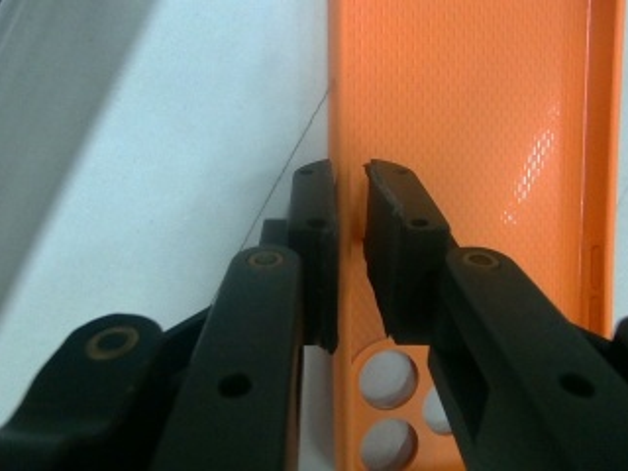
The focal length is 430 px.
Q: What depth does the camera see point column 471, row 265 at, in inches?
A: Close to 2.9 in.
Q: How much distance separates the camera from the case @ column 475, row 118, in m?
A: Looks like 0.104 m.
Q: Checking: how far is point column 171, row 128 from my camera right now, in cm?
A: Estimated at 10.1 cm.
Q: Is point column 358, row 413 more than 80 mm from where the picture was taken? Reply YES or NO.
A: YES
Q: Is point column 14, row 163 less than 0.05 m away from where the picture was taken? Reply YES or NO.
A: NO
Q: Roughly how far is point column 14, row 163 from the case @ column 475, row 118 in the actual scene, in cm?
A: That's roughly 10.8 cm.
